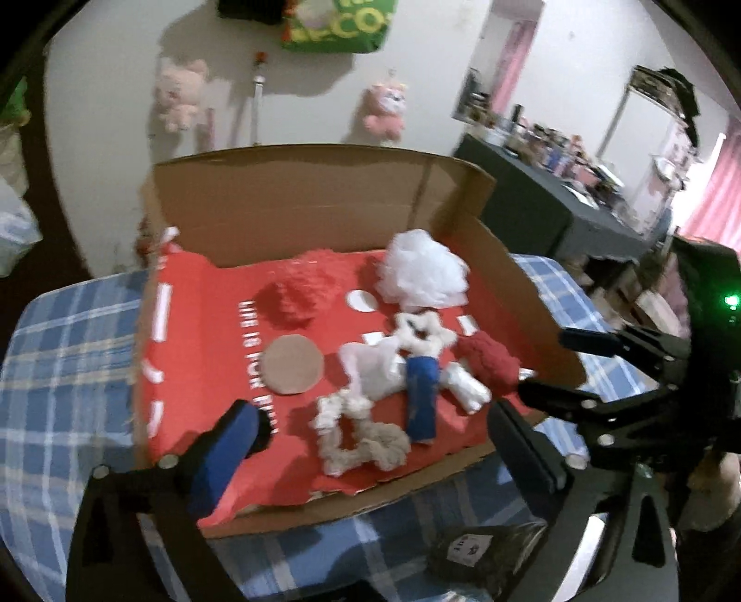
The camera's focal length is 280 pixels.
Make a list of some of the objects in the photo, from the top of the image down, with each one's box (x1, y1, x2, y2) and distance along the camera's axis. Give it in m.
1. pink plush toy: [364, 84, 406, 142], 0.816 m
2. cardboard box: [134, 145, 585, 537], 0.240 m
3. white plastic bag: [377, 230, 469, 313], 0.271 m
4. red scrunchie: [276, 249, 352, 323], 0.234 m
5. white round disc: [346, 289, 378, 313], 0.302 m
6. red scrunchie: [457, 330, 520, 399], 0.253 m
7. brown round disc: [260, 334, 324, 395], 0.230 m
8. white plastic bag: [338, 337, 406, 401], 0.231 m
9. blue cylinder: [406, 357, 440, 442], 0.236 m
10. white plastic bag: [440, 362, 491, 414], 0.236 m

